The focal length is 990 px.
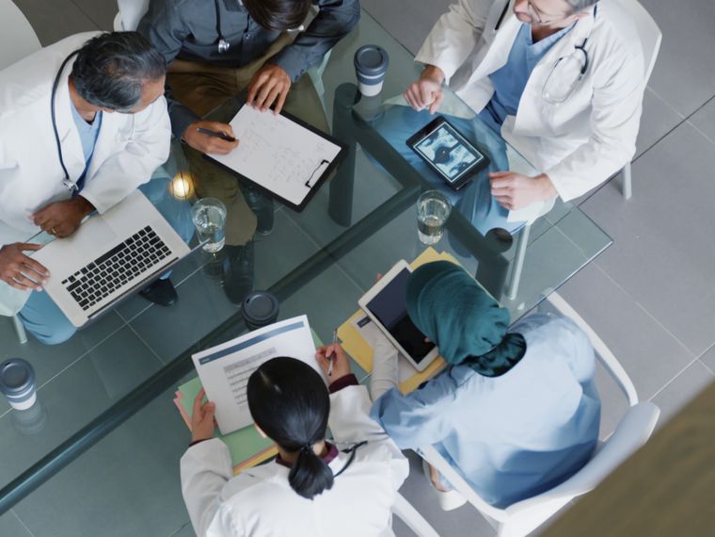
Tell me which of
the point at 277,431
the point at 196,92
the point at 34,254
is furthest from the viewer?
the point at 196,92

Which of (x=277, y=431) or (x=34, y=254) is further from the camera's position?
(x=34, y=254)

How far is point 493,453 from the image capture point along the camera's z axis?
7.18 feet

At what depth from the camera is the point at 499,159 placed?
2.59m

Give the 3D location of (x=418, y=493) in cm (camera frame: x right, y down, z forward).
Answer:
(18, 66, 291)

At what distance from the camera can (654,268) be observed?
3295 mm

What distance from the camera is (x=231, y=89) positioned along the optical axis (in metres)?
2.79

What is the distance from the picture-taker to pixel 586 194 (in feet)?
11.1

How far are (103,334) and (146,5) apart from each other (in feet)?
3.08

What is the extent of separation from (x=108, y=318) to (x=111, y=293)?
0.22ft

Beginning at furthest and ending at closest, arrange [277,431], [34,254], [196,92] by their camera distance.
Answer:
1. [196,92]
2. [34,254]
3. [277,431]

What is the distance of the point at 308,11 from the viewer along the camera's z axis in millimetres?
2542

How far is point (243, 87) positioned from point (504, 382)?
3.90ft

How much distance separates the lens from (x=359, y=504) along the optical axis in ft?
6.81

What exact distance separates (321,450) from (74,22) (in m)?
2.19

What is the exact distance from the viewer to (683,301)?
3.25 m

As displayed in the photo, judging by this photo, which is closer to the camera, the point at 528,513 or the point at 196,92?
the point at 528,513

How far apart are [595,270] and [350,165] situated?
114 cm

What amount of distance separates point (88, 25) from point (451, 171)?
5.58 ft

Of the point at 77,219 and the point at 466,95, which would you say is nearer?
the point at 77,219

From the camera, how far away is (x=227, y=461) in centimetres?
218

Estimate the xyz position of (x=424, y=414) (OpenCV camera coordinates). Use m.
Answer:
(0.14, 0.31, 2.11)

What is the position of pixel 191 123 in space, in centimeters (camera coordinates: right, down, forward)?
(-42, -37, 252)
